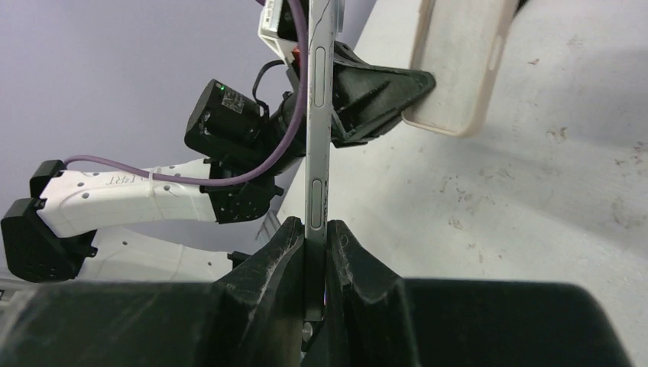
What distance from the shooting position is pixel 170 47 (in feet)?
2.134

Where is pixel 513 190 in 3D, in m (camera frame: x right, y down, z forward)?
(0.192, 0.008, 0.328)

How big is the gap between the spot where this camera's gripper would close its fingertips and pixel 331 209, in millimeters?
463

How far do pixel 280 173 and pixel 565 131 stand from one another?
28.0 cm

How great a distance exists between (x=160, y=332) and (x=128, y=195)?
37.8cm

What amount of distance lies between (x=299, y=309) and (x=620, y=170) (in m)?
0.291

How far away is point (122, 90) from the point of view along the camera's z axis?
64.7 cm

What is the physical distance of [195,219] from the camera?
38.7 cm

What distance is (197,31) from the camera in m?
0.657

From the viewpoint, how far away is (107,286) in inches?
1.31

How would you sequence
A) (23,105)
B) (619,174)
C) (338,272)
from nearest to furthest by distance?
1. (338,272)
2. (619,174)
3. (23,105)

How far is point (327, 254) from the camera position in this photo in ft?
0.380

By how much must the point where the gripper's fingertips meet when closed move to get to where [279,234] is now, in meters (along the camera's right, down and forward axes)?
(-0.012, 0.000, -0.033)

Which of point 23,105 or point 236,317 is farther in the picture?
point 23,105

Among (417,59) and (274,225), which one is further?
(274,225)

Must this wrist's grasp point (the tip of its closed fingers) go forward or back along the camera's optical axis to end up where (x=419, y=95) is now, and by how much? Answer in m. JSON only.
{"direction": "forward", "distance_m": 0.101}

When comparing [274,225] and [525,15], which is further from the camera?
[274,225]

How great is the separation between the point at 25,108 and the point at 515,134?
2.607 ft

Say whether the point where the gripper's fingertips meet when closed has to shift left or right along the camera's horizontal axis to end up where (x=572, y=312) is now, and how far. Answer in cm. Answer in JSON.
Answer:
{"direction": "right", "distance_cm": 2.7}

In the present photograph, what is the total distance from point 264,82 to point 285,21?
0.451 metres

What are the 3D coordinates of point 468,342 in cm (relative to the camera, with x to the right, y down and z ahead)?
(1.3, 1.4, 3.0)

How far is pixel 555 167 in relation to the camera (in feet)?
0.990

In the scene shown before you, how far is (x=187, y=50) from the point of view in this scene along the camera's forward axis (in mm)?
663

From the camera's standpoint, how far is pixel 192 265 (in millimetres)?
484

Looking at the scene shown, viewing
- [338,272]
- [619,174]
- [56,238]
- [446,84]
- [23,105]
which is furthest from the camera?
[23,105]

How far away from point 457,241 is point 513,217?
0.066 metres

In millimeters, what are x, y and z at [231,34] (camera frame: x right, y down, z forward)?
(-186, -306, 679)
